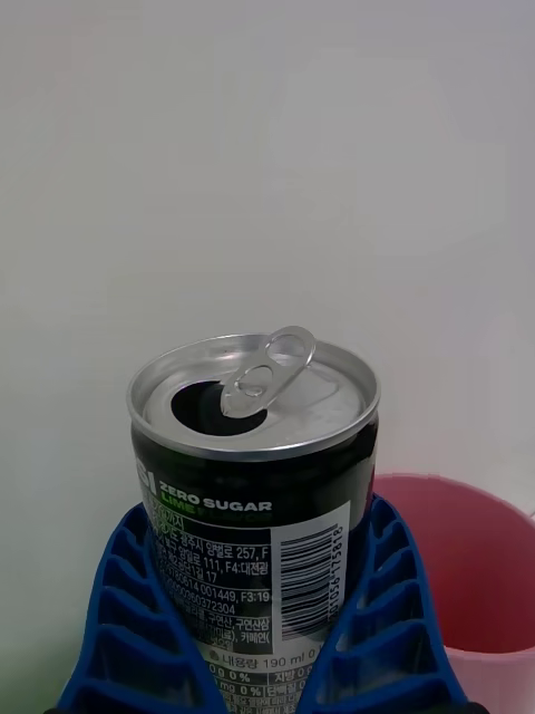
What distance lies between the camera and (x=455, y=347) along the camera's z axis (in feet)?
1.305

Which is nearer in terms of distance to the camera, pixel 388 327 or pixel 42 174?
pixel 42 174

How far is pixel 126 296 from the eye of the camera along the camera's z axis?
0.714ft

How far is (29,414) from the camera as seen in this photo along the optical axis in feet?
0.683

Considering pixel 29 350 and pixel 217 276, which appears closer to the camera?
pixel 29 350

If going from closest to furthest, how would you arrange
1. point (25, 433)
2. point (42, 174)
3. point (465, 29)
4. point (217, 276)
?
point (42, 174)
point (25, 433)
point (217, 276)
point (465, 29)

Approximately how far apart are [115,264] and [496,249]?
0.336 meters

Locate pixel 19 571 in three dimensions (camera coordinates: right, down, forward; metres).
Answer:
(-0.129, 0.112, 0.228)

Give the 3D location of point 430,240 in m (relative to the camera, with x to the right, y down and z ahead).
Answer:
(0.127, -0.091, 0.335)

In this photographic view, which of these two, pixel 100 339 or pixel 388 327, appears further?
pixel 388 327

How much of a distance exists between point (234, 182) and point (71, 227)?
87mm

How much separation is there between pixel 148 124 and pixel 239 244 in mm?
74

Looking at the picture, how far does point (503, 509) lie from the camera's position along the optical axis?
350 millimetres

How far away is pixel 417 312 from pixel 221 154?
0.676 ft

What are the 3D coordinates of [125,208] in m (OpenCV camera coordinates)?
(-0.066, -0.071, 0.205)

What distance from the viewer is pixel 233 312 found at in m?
0.255

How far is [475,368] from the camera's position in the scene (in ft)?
1.409

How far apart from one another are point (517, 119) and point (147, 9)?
30.6 centimetres

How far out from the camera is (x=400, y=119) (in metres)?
0.283

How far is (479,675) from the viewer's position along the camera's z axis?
0.811ft

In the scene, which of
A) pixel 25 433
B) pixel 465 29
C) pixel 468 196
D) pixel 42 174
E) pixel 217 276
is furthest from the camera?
pixel 468 196

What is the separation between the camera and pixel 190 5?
0.195 metres

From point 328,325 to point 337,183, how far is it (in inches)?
3.58
